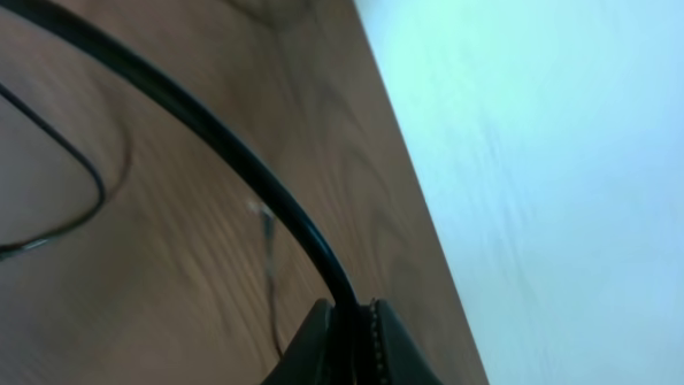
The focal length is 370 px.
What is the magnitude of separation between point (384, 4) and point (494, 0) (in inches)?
5.43

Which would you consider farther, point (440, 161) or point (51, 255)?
point (440, 161)

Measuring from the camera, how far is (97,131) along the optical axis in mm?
324

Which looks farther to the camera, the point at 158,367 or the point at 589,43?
the point at 158,367

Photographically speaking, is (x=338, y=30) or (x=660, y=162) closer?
(x=660, y=162)

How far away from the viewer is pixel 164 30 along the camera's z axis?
0.346 metres

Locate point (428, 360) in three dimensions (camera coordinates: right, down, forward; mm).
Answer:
(165, 321, 710)

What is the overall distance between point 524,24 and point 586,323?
457mm

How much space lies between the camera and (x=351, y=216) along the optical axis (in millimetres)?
528

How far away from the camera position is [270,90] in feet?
1.386

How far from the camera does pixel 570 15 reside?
32.1 cm

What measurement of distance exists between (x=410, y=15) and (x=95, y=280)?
1.392 feet

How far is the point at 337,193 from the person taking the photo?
1.663 feet

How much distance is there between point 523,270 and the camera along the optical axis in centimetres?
57.2

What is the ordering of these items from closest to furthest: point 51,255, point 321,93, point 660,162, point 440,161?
point 51,255 → point 660,162 → point 321,93 → point 440,161

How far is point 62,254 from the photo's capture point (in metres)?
0.321

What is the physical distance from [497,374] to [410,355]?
37.48 inches

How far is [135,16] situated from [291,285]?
1.089ft

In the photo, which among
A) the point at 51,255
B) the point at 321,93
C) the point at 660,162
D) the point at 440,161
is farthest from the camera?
the point at 440,161

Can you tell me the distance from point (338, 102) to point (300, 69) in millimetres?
69

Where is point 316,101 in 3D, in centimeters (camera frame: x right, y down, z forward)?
(-3.1, -11.3, 46.4)

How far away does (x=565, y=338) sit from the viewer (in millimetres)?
607

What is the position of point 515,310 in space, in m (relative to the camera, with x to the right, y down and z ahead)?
(0.309, 0.211, 0.654)
